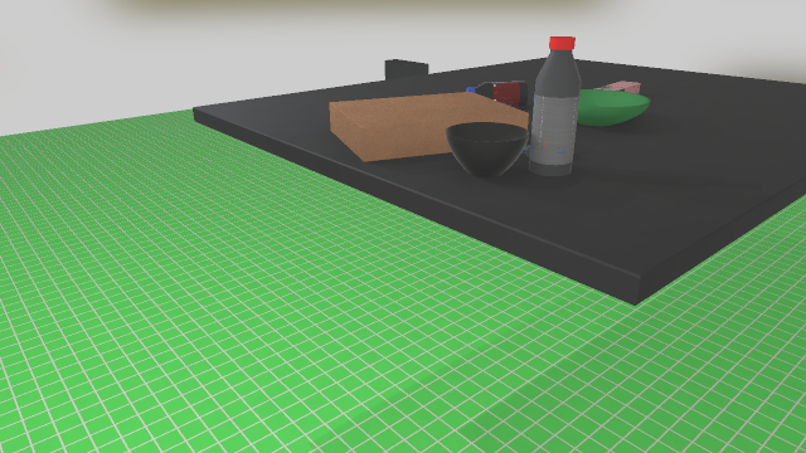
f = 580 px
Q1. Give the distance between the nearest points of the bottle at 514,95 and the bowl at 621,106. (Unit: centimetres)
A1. Approximately 6.0 cm.

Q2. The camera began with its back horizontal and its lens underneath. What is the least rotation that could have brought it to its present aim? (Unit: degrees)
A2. Approximately 67°.

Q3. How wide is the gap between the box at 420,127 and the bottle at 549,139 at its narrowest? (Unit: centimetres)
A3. Approximately 9.5 cm.

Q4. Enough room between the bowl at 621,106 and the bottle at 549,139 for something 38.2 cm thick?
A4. No.

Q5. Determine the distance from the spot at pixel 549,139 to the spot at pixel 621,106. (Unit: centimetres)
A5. Approximately 39.6 cm.

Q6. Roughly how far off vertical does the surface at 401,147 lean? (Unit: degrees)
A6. Approximately 0°.

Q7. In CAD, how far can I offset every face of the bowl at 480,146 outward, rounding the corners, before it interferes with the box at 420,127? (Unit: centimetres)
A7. Approximately 4.5 cm.

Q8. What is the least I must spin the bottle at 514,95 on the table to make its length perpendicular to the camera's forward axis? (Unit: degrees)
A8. Approximately 4°.

